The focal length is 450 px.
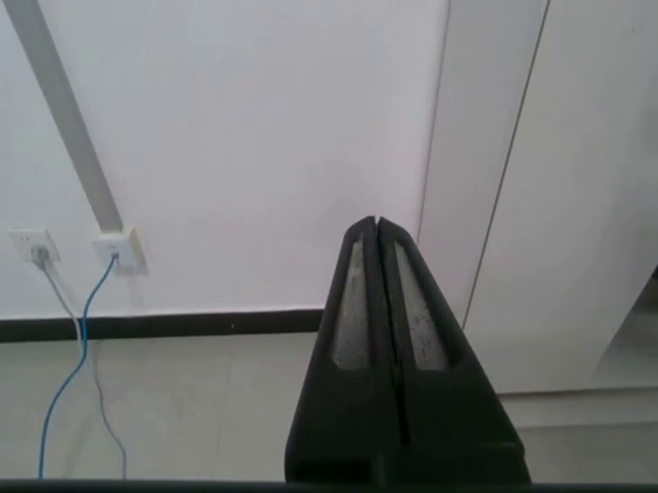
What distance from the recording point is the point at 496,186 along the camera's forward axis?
0.412 meters

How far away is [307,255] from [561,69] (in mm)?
477

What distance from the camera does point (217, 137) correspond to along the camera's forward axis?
60.9 cm

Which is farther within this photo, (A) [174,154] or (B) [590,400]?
(B) [590,400]

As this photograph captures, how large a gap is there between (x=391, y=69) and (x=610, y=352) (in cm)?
56.0

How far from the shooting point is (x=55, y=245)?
698 mm

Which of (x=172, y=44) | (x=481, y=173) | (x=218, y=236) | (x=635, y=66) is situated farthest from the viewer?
(x=218, y=236)

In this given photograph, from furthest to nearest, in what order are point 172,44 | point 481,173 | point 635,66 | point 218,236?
point 218,236 → point 172,44 → point 481,173 → point 635,66

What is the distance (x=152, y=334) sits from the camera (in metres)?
0.815

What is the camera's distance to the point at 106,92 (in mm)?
566

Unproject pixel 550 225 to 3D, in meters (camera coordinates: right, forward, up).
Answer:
(0.225, 0.448, 0.022)

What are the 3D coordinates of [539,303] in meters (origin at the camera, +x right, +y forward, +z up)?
(0.252, 0.528, -0.068)

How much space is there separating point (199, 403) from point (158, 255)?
10.11 inches

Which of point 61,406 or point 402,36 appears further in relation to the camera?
point 61,406

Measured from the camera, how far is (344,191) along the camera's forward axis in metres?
0.671

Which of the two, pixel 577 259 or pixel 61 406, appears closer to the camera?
pixel 577 259

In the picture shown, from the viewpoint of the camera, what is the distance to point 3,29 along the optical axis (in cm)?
51.5

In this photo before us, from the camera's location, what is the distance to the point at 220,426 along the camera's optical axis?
72.1 centimetres

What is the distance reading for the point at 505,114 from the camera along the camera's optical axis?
372 mm

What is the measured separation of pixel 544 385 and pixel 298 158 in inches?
19.73

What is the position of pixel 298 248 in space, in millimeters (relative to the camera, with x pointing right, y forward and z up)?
(-51, 731, -3)

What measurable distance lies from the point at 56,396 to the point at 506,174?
0.779 meters

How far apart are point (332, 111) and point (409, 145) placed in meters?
0.120
